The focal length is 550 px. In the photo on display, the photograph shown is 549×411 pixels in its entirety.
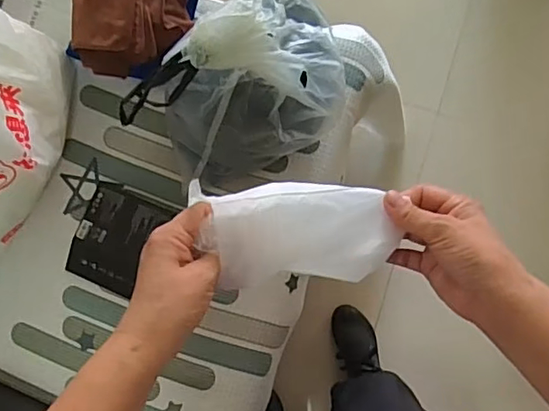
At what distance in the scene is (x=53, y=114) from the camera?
0.796m

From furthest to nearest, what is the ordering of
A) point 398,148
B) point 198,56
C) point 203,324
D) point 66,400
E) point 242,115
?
point 398,148 > point 203,324 > point 242,115 > point 198,56 > point 66,400

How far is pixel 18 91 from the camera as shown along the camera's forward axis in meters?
0.733

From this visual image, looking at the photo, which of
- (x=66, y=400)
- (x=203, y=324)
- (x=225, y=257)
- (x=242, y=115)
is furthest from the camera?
(x=203, y=324)

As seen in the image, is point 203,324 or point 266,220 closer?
point 266,220

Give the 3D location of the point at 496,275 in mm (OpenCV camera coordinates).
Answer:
(146, 46, 365)

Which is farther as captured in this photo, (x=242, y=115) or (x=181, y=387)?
(x=181, y=387)

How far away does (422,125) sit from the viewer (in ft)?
4.246

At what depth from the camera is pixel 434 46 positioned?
132.9 cm

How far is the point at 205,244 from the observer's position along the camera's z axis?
1.235 ft

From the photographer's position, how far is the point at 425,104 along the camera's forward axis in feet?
4.232

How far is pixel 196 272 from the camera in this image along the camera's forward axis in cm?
36.6

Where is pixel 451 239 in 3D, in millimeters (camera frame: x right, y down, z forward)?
(123, 24, 384)

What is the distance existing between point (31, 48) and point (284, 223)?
58.2 centimetres

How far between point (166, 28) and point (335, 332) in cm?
75.4

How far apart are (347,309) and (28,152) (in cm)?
79.1

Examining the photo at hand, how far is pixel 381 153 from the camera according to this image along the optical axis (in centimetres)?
128.2

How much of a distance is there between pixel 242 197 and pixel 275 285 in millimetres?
484

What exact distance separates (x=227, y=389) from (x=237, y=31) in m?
0.531

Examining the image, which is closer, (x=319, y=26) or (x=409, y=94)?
(x=319, y=26)

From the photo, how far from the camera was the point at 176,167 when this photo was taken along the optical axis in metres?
0.866

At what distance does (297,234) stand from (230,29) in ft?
1.144

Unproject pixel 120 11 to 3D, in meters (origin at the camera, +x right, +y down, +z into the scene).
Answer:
(-0.223, -0.280, 0.784)
